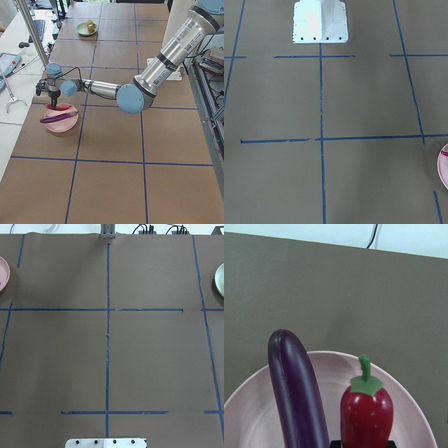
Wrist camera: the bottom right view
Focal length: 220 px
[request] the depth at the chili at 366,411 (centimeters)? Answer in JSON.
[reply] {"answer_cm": 13.9}
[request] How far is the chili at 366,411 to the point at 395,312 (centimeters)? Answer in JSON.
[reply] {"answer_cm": 15.4}
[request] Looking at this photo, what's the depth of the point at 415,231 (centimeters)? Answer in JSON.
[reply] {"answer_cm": 37.7}
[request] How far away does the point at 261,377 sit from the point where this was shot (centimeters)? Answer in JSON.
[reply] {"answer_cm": 23.1}
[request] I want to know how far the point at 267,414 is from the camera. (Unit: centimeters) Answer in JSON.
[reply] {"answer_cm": 24.0}
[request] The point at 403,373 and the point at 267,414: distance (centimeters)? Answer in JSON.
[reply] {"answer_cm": 15.6}
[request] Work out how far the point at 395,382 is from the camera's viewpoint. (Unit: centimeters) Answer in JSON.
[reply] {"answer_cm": 21.1}
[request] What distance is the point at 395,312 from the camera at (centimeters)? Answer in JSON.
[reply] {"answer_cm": 26.2}
